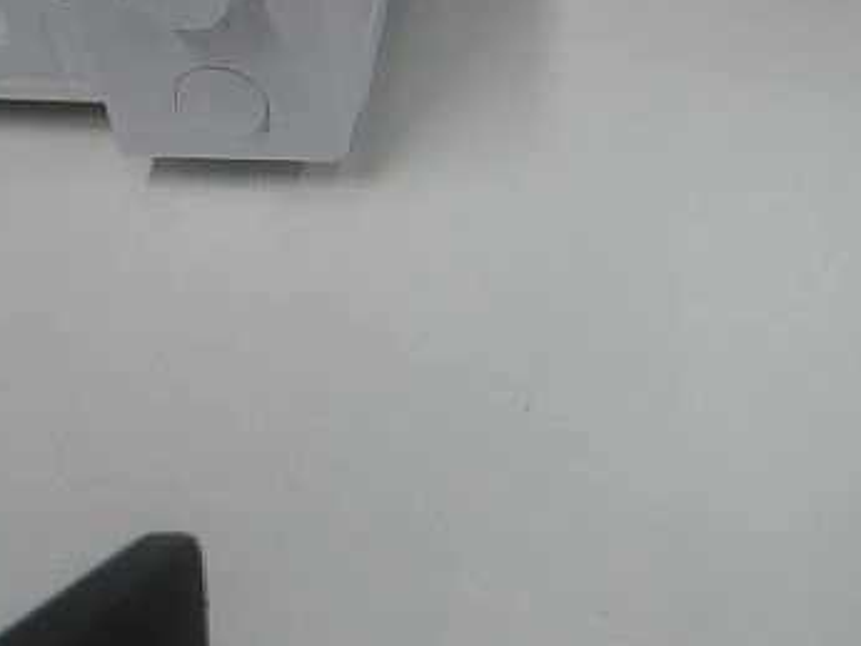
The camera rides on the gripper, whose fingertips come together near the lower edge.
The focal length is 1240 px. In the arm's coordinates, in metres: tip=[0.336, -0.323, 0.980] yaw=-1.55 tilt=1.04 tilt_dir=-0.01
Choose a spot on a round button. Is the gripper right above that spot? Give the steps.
Round button: pixel (223, 103)
Going straight down, the gripper lands: below the image
Offset right in the image ≈ -0.132 m
Offset up in the image ≈ 0.323 m
Image right, in the arm's axes = (cos(yaw), sin(yaw)) = (cos(-1.55), sin(-1.55)) = (0.021, -1.000)
Image up, in the arm's axes = (-sin(yaw), cos(yaw)) = (1.000, 0.021)
Move = offset right × image right + offset up × image up = -0.132 × (0.021, -1.000) + 0.323 × (1.000, 0.021) = (0.320, 0.139) m
Target = tip + move = (0.336, -0.323) + (0.320, 0.139) = (0.656, -0.184) m
Distance to move = √(0.320² + 0.139²) = 0.349 m
Lined up (within 0.02 m)? 0.349 ≥ 0.02, so no
